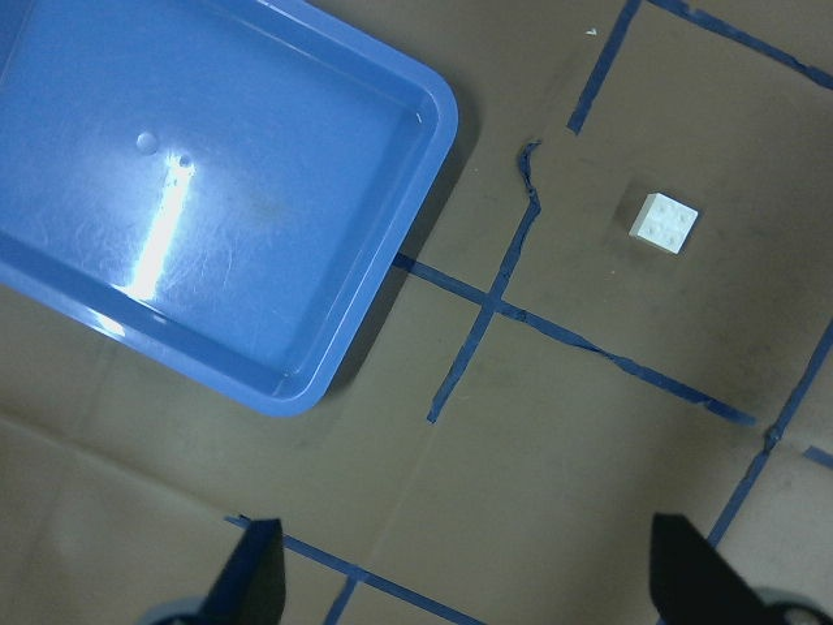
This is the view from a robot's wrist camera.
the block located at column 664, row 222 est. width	3.6 centimeters.
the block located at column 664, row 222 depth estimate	41.8 centimeters.
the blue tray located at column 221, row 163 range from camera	43.8 centimeters.
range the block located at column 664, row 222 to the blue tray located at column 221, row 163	31.6 centimeters.
